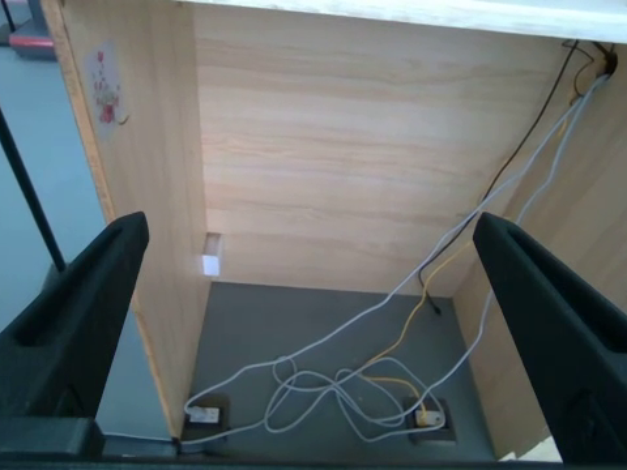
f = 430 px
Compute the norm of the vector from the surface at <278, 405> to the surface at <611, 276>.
About 73.6 centimetres.
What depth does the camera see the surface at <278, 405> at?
About 106.2 centimetres.
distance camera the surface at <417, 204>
About 108.6 centimetres.
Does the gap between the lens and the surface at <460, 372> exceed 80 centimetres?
Yes.
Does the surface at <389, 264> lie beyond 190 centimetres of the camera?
No.
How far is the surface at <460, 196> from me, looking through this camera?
About 107.4 centimetres.
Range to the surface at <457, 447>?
About 106.4 centimetres.
